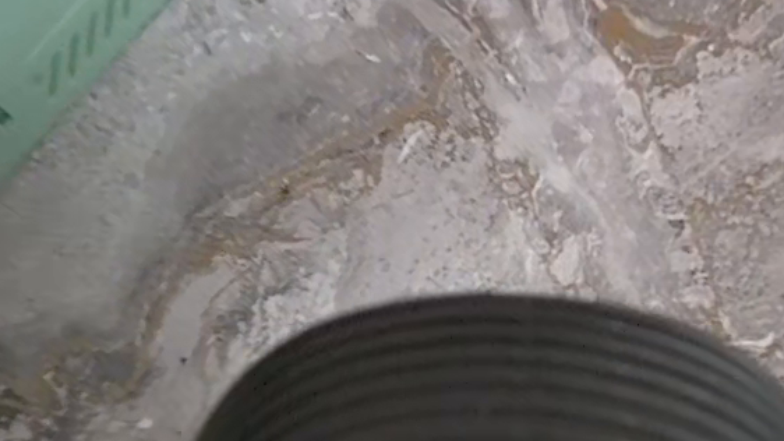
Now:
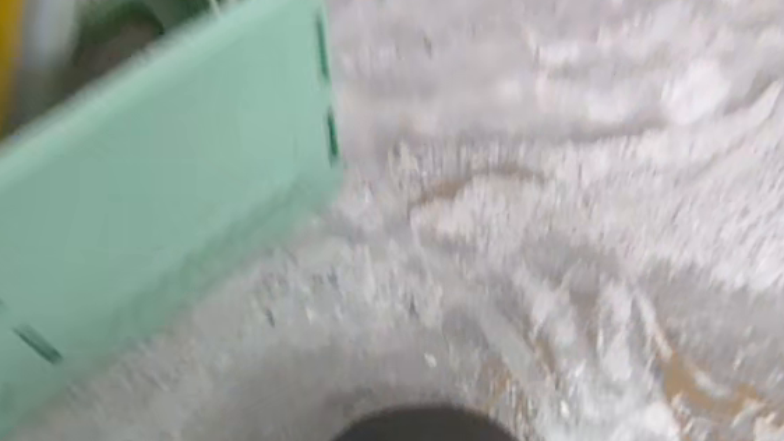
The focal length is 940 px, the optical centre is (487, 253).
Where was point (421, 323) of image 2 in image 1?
[357, 24]
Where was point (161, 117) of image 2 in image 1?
out of view
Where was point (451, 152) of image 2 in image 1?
out of view
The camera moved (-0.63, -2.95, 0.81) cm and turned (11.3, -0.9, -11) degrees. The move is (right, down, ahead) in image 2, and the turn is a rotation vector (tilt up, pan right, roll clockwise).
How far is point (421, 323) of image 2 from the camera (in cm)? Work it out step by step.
Match in image 1: (357, 24)
Lens distortion: small, but non-square pixels can throw off triangulation
Depth ≈ 24.8 cm
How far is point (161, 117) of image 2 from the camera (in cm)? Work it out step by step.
Match in image 1: out of view, so can't triangulate
Depth ≈ 17.1 cm
